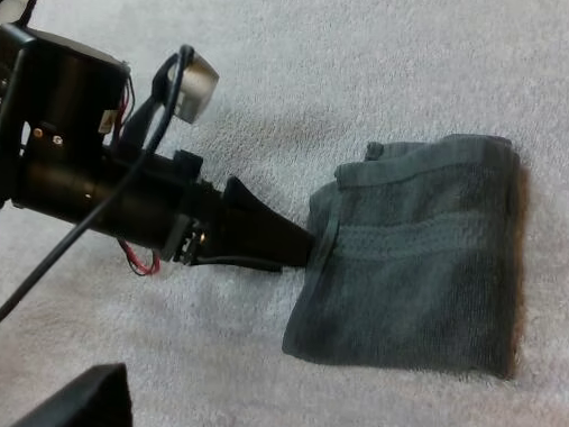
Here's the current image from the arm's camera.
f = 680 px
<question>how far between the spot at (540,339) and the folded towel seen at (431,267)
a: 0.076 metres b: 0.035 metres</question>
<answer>a: 0.076 metres</answer>
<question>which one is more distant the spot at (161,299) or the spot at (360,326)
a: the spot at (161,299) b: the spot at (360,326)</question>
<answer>a: the spot at (161,299)</answer>
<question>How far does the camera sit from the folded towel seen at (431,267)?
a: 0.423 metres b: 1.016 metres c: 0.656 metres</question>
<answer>a: 0.423 metres</answer>
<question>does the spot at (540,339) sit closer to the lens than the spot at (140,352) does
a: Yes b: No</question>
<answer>a: Yes</answer>
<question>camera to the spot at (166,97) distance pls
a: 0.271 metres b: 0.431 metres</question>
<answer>b: 0.431 metres</answer>
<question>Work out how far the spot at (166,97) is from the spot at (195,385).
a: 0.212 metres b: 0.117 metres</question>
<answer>a: 0.212 metres</answer>
